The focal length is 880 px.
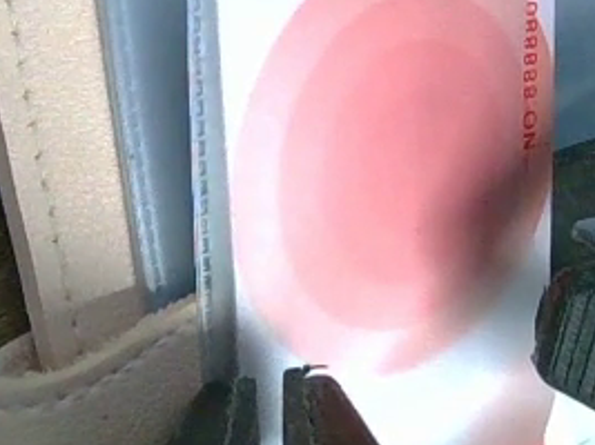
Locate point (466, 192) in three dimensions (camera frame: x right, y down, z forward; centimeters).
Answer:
(2.1, -0.4, 11.3)

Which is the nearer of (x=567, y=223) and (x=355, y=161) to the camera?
(x=355, y=161)

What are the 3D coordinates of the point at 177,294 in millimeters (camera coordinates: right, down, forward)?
(-13, 8, 95)

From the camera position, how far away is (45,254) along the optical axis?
85 millimetres

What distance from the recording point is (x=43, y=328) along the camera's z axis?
8.6cm

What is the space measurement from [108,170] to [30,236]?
0.034 feet

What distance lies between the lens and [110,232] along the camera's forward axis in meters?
0.089

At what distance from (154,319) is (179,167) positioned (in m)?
0.016

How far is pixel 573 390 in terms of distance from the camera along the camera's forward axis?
113 mm

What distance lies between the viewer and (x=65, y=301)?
0.286 ft

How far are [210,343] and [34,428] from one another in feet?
0.065

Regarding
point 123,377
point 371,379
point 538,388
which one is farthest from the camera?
point 538,388

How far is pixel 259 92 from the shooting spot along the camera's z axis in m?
0.090

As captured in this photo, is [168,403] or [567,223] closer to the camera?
[168,403]

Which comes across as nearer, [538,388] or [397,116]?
[397,116]

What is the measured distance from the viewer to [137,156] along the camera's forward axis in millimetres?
89

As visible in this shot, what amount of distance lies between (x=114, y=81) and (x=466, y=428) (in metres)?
0.070

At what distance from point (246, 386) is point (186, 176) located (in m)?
0.022

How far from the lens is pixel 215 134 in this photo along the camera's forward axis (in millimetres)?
88

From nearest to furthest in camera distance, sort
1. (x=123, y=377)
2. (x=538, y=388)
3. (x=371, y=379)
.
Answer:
(x=123, y=377)
(x=371, y=379)
(x=538, y=388)

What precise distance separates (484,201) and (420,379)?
24 millimetres

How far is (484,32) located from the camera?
0.354 ft

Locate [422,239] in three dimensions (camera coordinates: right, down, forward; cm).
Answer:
(1.5, 0.2, 11.0)
